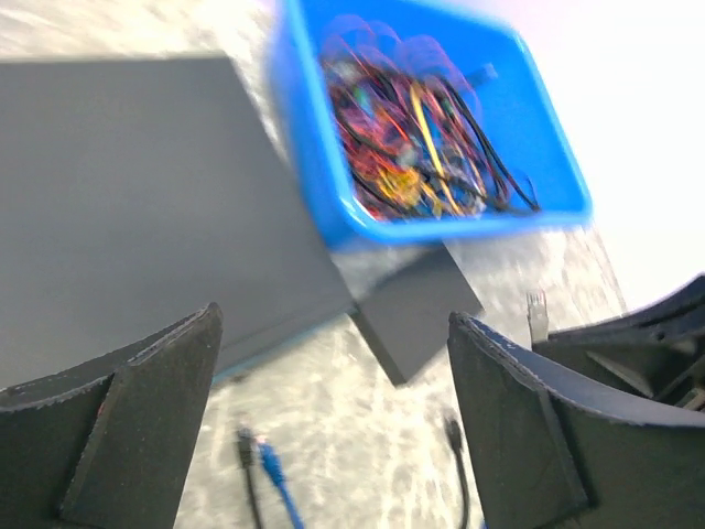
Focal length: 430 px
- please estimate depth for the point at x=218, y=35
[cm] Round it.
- approximately 49 centimeters
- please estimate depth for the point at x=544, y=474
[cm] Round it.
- approximately 7 centimeters
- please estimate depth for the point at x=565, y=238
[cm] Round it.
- approximately 73 centimeters
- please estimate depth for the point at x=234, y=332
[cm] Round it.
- approximately 35 centimeters
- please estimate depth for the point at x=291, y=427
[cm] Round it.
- approximately 39 centimeters
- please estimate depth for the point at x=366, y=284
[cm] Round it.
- approximately 48 centimeters
